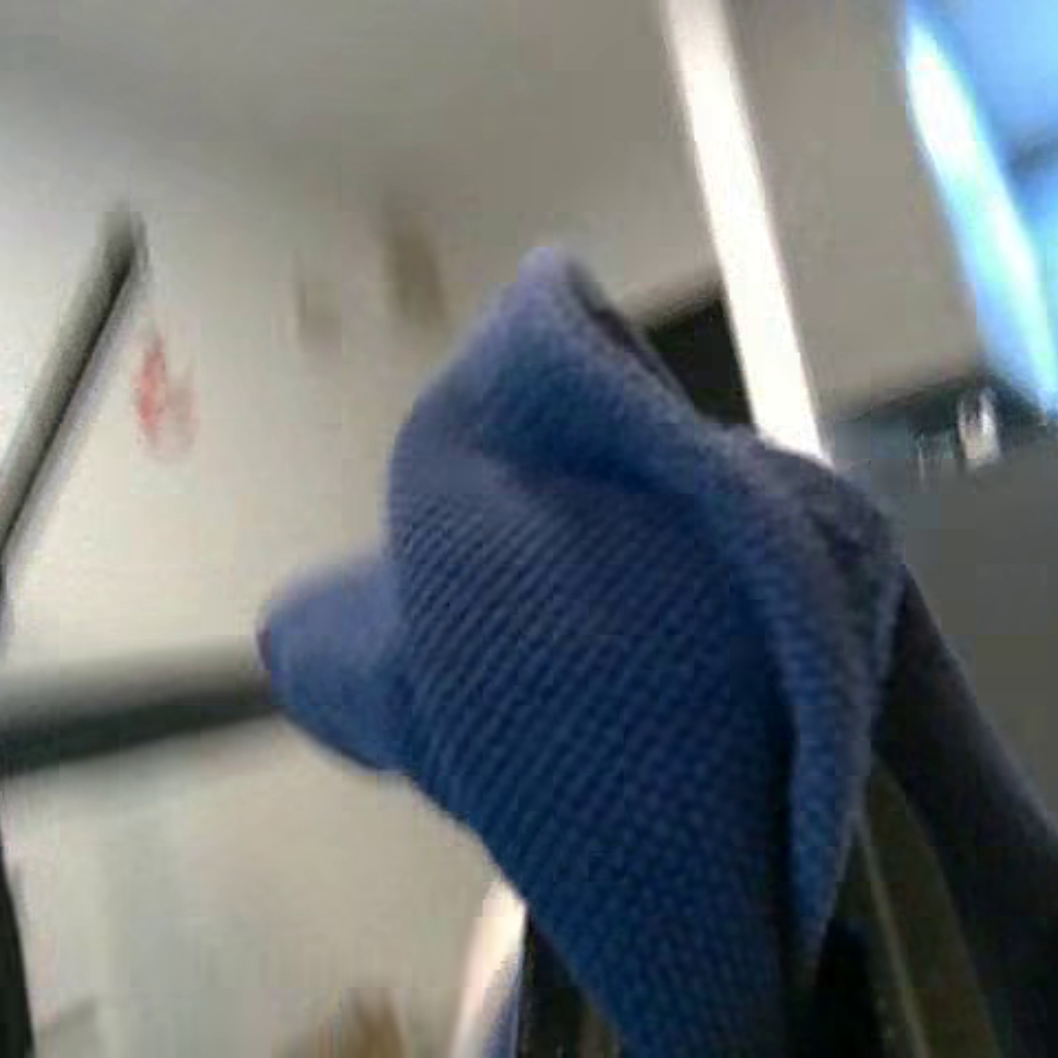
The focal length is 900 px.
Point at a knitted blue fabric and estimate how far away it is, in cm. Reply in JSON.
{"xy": [602, 640], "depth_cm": 5.9}
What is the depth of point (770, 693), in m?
0.062
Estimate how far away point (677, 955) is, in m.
0.060
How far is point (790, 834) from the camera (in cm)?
6.2
